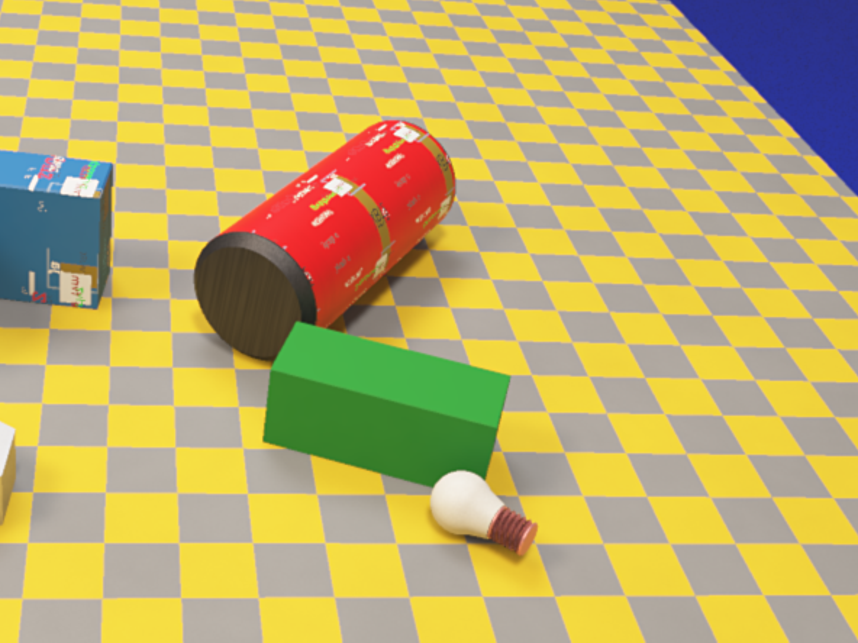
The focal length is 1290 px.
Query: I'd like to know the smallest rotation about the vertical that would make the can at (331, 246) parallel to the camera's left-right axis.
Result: 65 degrees
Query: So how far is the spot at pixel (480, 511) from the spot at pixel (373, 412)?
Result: 49 mm
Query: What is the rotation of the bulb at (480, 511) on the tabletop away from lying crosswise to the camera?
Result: 32 degrees
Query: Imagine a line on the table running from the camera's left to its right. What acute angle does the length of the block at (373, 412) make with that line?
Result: 11 degrees
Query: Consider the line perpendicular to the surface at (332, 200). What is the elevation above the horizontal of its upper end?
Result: 75 degrees
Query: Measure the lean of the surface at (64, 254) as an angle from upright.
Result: 0 degrees
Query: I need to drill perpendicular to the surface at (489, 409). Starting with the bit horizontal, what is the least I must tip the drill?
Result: 90 degrees
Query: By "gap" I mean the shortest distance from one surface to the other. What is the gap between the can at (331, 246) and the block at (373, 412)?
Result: 7 mm
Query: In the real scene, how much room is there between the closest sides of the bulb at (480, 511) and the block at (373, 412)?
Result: 5 mm
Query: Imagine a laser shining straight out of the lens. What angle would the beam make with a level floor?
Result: 33 degrees
